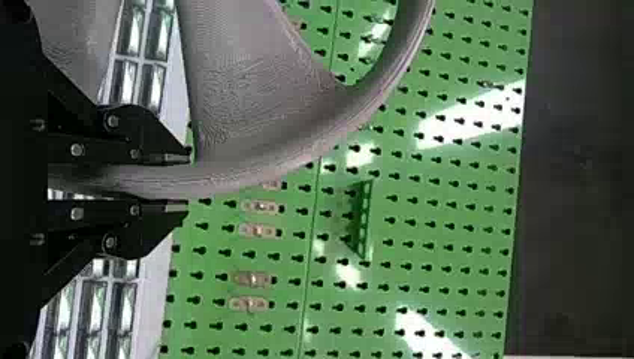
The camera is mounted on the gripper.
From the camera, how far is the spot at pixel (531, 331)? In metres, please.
0.863 metres from the camera.
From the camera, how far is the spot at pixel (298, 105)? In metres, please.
0.161 metres from the camera.
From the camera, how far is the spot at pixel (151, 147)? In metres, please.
0.129 metres from the camera.
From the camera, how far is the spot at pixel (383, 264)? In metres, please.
0.731 metres from the camera.
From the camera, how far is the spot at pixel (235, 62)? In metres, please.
0.148 metres from the camera.
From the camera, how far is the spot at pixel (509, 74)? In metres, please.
0.786 metres from the camera.
